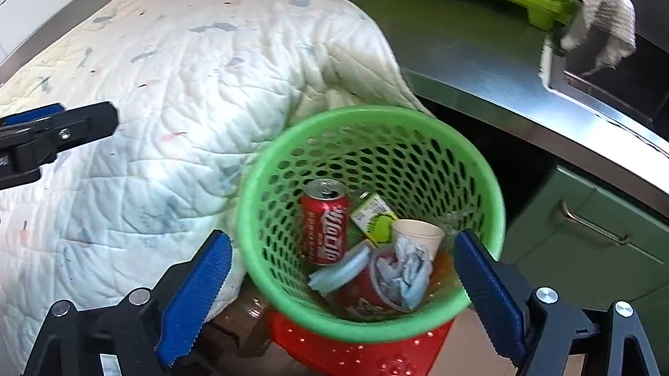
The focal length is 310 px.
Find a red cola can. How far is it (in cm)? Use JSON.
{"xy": [323, 228], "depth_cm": 38.7}
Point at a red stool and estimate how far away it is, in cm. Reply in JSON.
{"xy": [392, 367], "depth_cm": 39.3}
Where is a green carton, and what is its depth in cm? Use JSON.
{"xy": [374, 218], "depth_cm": 43.4}
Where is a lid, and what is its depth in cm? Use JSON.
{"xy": [341, 271], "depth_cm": 34.9}
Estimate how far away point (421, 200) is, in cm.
44.3
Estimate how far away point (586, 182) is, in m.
0.273
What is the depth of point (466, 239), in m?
0.100
